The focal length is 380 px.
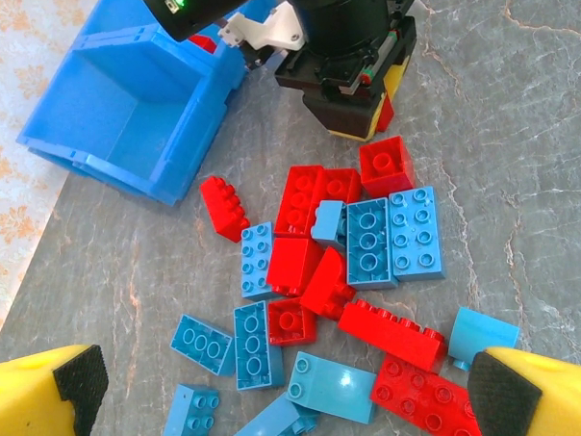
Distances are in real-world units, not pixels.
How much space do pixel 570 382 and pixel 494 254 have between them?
198mm

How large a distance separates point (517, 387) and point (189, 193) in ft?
1.31

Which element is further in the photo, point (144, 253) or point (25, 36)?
point (25, 36)

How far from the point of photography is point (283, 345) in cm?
29.9

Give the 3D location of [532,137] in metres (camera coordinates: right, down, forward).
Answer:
(0.171, -0.057, 0.269)

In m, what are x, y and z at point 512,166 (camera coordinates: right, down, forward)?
(0.156, -0.036, 0.268)

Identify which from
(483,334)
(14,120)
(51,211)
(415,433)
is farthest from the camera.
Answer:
(51,211)

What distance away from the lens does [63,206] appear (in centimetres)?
58.1

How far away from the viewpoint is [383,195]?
293mm

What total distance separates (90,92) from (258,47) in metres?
0.34

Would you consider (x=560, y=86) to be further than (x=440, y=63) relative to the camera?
No

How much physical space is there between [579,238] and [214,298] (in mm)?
287

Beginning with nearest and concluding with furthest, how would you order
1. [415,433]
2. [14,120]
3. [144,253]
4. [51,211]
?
1. [415,433]
2. [144,253]
3. [14,120]
4. [51,211]

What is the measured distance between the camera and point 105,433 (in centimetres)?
36.4

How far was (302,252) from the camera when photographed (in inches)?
11.44

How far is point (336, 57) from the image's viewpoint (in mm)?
251

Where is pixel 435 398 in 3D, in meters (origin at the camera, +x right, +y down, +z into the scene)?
(0.085, 0.106, 0.220)

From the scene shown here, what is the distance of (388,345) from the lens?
0.765 ft

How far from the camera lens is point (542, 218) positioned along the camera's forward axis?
0.25 m

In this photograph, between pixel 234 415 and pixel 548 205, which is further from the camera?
pixel 234 415

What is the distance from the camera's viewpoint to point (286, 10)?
28.8 centimetres

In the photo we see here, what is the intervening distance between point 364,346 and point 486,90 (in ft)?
0.72

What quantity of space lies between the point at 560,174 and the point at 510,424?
228 millimetres
